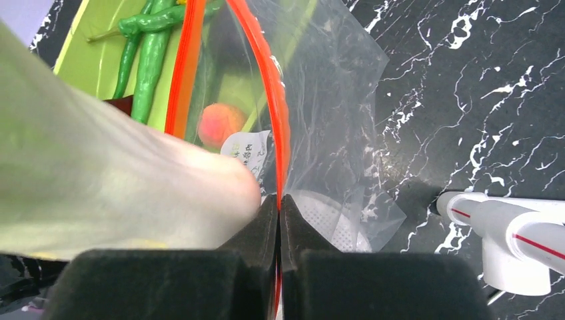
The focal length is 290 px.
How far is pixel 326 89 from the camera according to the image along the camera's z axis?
0.381m

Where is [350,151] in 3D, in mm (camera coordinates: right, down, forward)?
(88, -15, 376)

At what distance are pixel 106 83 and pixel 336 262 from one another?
1.646ft

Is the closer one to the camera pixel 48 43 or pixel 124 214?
pixel 124 214

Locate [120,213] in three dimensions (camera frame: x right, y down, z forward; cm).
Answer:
(-5.1, 1.6, 9.1)

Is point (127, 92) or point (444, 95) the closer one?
point (444, 95)

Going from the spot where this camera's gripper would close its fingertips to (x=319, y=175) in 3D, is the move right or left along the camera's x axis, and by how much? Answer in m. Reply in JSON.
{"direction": "right", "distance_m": 0.056}

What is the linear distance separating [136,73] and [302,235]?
44.2 cm

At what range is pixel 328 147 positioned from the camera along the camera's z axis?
0.382 m

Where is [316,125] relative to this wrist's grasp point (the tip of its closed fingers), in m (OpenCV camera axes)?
(0.052, -0.067, 0.233)

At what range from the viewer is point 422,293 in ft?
0.101

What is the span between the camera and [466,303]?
3.0 centimetres

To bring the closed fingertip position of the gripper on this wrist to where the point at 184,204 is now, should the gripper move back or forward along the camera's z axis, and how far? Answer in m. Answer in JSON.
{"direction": "back", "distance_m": 0.043}

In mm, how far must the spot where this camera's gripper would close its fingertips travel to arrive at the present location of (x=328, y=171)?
242

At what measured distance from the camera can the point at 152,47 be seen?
15.90 inches

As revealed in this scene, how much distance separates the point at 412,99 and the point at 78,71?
1.477 feet

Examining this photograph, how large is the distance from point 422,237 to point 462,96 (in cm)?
18.0

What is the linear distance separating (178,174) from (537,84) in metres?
0.415

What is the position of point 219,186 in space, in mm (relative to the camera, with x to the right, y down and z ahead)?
(-26, 10, 120)

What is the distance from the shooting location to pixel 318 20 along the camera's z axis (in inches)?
14.97

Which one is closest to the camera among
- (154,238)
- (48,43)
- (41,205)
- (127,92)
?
(41,205)

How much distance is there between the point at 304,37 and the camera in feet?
1.245

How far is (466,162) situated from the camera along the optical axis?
1.140 feet

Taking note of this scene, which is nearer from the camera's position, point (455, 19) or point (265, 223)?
point (265, 223)

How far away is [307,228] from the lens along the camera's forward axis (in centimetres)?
9.7

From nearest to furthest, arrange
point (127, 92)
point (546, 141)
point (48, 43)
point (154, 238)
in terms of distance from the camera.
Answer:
1. point (154, 238)
2. point (546, 141)
3. point (127, 92)
4. point (48, 43)

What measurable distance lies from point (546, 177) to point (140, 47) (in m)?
0.559
